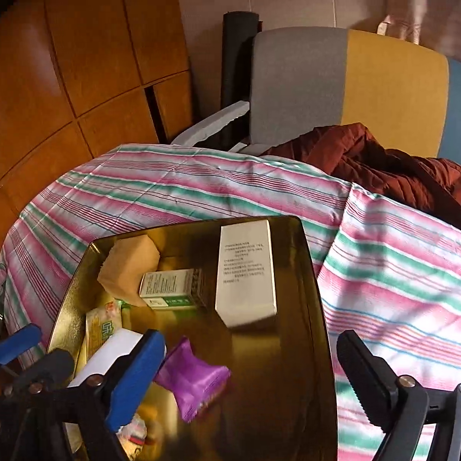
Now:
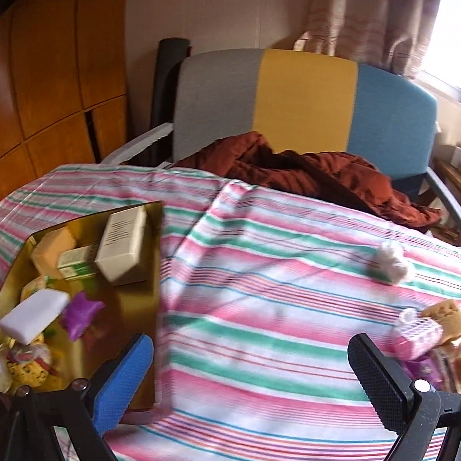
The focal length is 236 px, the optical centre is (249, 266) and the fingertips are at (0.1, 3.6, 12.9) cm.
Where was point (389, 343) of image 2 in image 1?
out of view
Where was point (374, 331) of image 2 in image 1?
out of view
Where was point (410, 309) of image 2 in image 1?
out of view
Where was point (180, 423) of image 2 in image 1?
out of view
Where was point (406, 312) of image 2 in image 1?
out of view
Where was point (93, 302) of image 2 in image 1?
[210, 366]
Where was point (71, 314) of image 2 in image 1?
[177, 383]
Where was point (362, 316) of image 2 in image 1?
out of view
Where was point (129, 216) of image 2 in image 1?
[253, 236]
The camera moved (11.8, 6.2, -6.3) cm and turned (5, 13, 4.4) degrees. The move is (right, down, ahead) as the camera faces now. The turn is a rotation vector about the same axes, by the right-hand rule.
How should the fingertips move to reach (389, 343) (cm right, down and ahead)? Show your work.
Match in image 1: out of view, so can't triangulate
Estimated depth ≈ 24.6 cm
Right of the camera ≈ 17.5 cm
Down from the camera ≈ 9.7 cm
From the fingertips = (right, down, depth) - fingertips = (17.5, 9.7, 24.6) - (0.1, 3.6, 12.9) = (17.4, 6.1, 11.7) cm
Between the fingers? no
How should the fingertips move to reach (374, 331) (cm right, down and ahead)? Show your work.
Match in image 1: out of view, so can't triangulate
Estimated depth ≈ 25.8 cm
Right of the camera ≈ 15.6 cm
Down from the camera ≈ 8.2 cm
From the fingertips = (right, down, depth) - fingertips = (15.6, 8.2, 25.8) - (0.1, 3.6, 12.9) = (15.5, 4.6, 12.9) cm
Between the fingers? no
